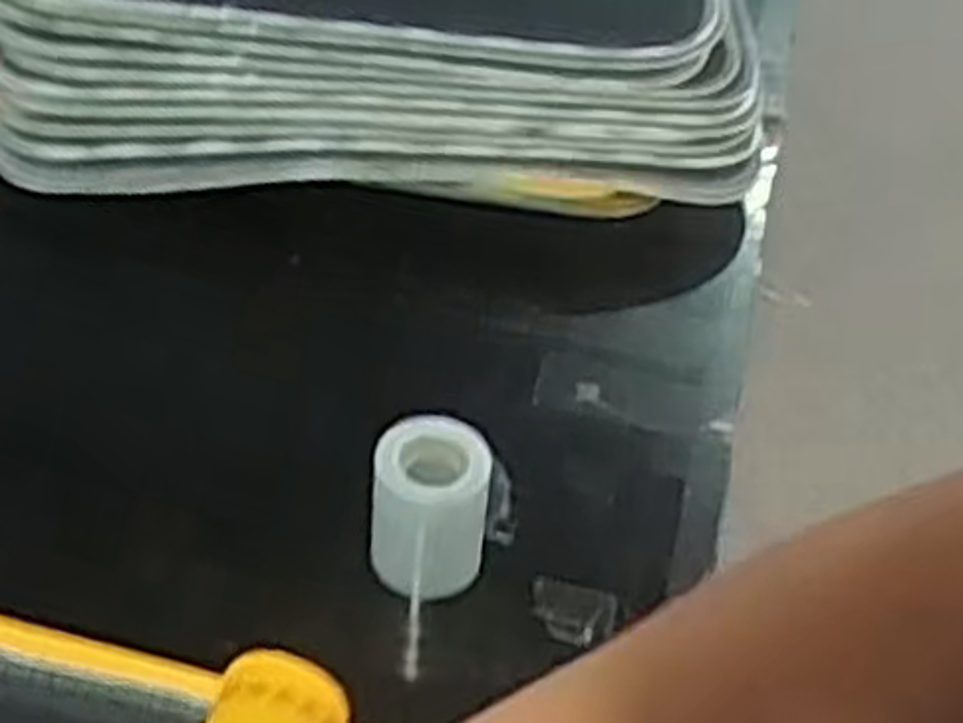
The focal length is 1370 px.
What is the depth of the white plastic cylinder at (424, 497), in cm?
62.8
